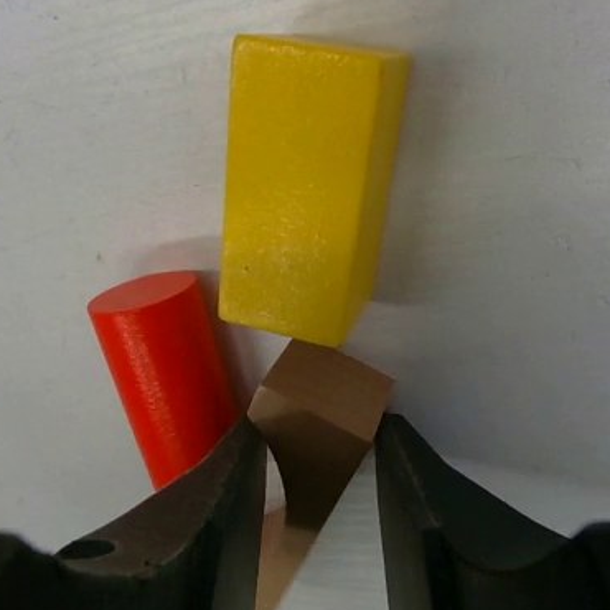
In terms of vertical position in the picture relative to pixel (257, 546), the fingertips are further up.
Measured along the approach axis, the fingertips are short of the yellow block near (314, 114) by 1 centimeter.
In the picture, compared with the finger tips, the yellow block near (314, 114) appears higher.
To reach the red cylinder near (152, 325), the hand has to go left.
